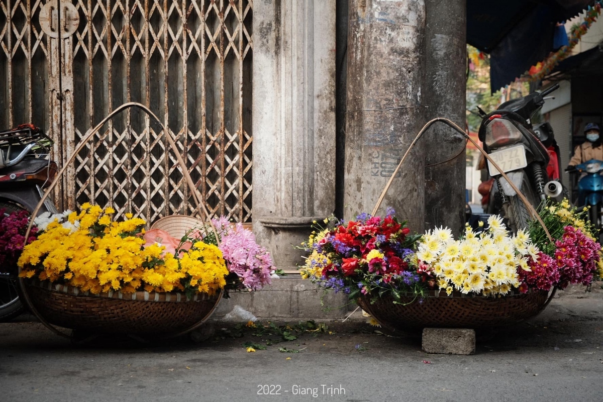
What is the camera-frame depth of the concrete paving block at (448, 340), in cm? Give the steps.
Edge pixels: (421, 341), (475, 342)
Actual size across the line of sight ≈ 34.2 cm
Apparent size = sqrt((475 - 421)^2 + (342 - 341)^2) = 54 px
Focal length ≈ 680 px
Distance from the camera = focal length * actual size / apparent size = 680 * 34.2 / 54 = 430.7 cm
